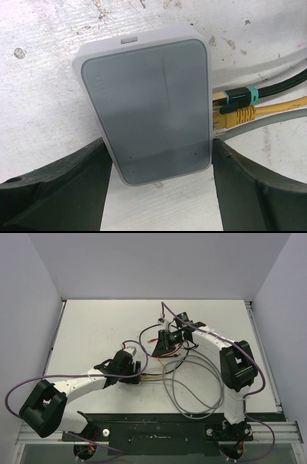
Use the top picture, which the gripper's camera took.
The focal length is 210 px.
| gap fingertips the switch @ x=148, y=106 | 40 mm |
